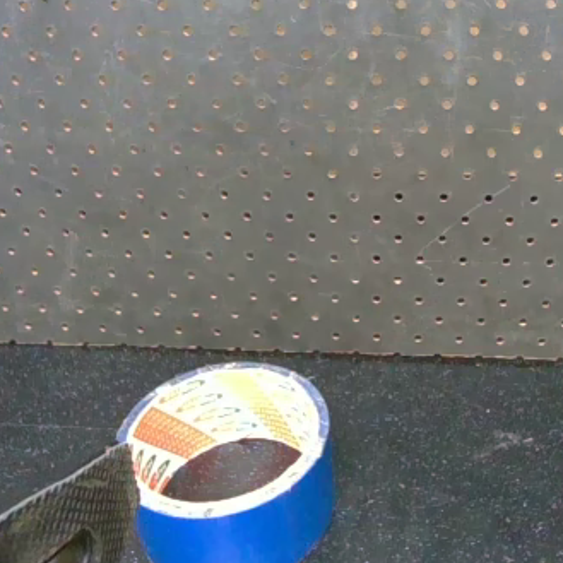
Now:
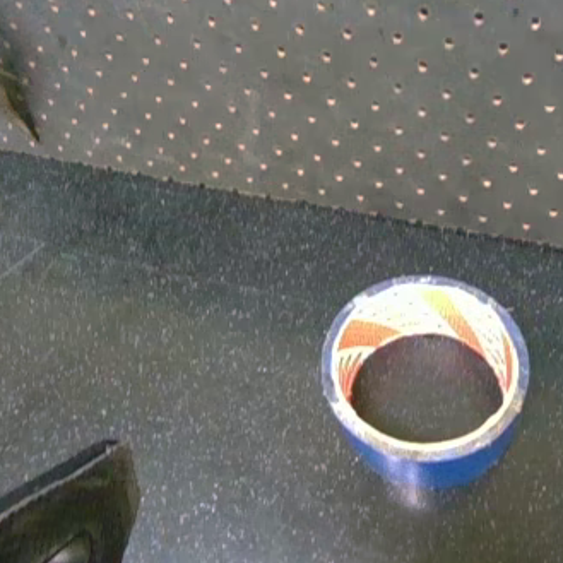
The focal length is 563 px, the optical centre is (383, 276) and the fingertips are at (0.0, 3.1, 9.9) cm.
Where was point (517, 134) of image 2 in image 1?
[311, 246]
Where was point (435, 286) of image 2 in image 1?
[240, 370]
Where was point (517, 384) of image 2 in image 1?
[317, 434]
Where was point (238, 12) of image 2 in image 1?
[60, 161]
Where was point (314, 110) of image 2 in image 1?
[130, 245]
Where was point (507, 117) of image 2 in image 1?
[300, 232]
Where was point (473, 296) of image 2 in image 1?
[276, 373]
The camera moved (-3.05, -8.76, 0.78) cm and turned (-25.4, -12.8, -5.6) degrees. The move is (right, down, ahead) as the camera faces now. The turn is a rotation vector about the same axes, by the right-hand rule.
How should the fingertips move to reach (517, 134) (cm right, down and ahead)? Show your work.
Match in image 1: (311, 246)
Lens distortion: small
With the camera's turn undone = (311, 246) rotated by (25.4, 12.8, 5.6) degrees = (456, -31)
Disparity in y = -31 - 134 = -165 px
Pixels from centre = -31 - 276 = -307 px
Depth = (focal length * move down - pixels from centre * move ahead) / disparity = (563 * (-8.76) - (-307) * 0.78) / (-165) = (-4931.88 - (-239.46)) / (-165) = -4692.42 / (-165) = 28.4 cm
Right of the camera = (x - centre x) * depth / focal length = (517 - 383) * 28.4 / 563 = 6.8 cm
Down from the camera = (y - centre y) * depth / focal length = (134 - 276) * 28.4 / 563 = -7.2 cm
From the fingertips = (right, down, depth) - fingertips = (6.8, -7.2, 28.4) - (0.0, 3.1, 9.9) = (6.8, -10.3, 18.5) cm
Between the fingers? no
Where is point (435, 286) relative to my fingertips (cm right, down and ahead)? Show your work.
Match in image 1: (240, 370)
Lens distortion: small
With the camera's turn undone = (240, 370) rotated by (25.4, 12.8, 5.6) degrees = (372, 107)
Disparity in y = 107 - 286 = -179 px
Pixels from centre = 107 - 276 = -169 px
Depth = (focal length * move down - pixels from centre * move ahead) / disparity = (563 * (-8.76) - (-169) * 0.78) / (-179) = (-4931.88 - (-131.82)) / (-179) = -4800.06 / (-179) = 26.8 cm
Right of the camera = (x - centre x) * depth / focal length = (435 - 383) * 26.8 / 563 = 2.5 cm
Down from the camera = (y - centre y) * depth / focal length = (286 - 276) * 26.8 / 563 = 0.5 cm
From the fingertips = (right, down, depth) - fingertips = (2.5, 0.5, 26.8) - (0.0, 3.1, 9.9) = (2.5, -2.6, 16.9) cm
Between the fingers? no
